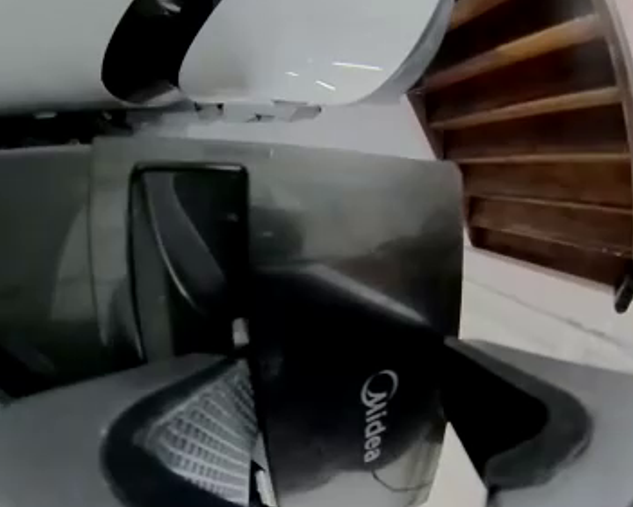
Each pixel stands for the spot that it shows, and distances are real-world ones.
measured distance the spot at pixel x=597, y=237 to the spot at pixel x=486, y=26: 3.9 ft.
farther of the spot at pixel x=473, y=210 and the spot at pixel x=321, y=141: The spot at pixel x=473, y=210.
camera-to-spot at pixel x=484, y=138 distance: 4.2 ft.
viewer distance to the spot at pixel x=496, y=197: 4.7 ft.
the spot at pixel x=486, y=26 camera depth: 2.7 ft.
the spot at pixel x=597, y=237 distance from viewpoint: 3.2 ft.
distance from the spot at pixel x=321, y=141 to the spot at pixel x=484, y=138: 3.1 ft.
